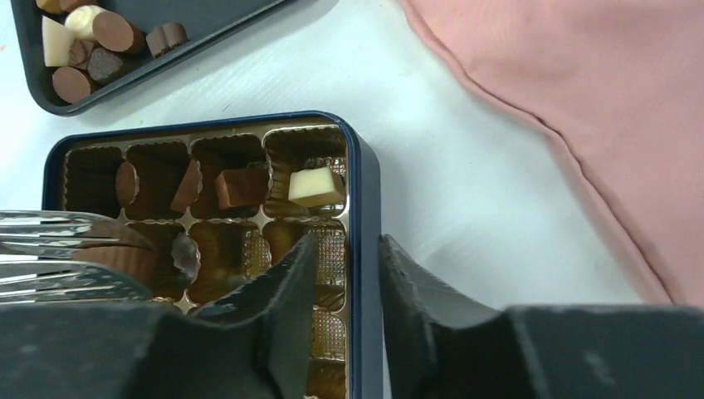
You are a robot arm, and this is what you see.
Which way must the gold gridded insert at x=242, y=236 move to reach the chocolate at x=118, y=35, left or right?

left

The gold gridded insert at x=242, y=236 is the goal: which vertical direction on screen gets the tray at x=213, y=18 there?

down

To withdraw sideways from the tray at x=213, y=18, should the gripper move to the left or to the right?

right

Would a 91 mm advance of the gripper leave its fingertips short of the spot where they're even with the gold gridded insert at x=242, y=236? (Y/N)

N

